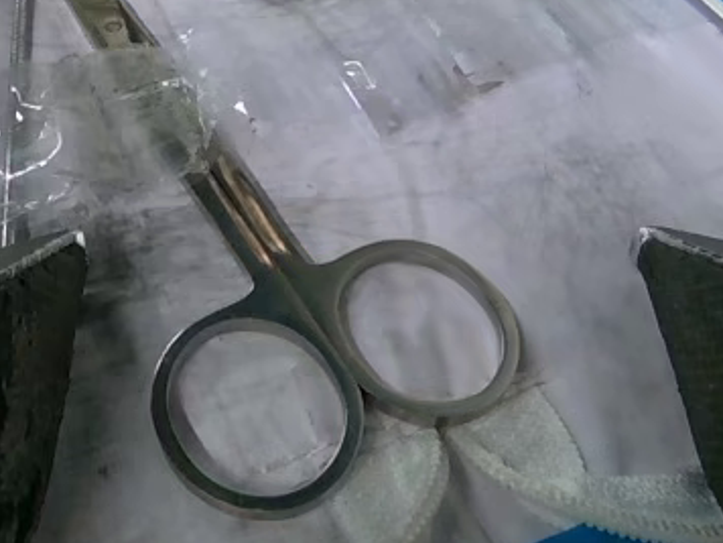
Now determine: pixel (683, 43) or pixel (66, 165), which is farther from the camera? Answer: Pixel (683, 43)
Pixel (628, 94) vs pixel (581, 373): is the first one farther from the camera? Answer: Yes
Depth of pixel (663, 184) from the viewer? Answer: 12.1 cm
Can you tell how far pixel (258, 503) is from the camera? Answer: 8.8 cm
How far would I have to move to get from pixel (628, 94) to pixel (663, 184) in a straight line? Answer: 1.9 cm
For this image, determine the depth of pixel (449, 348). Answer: 10.4 cm
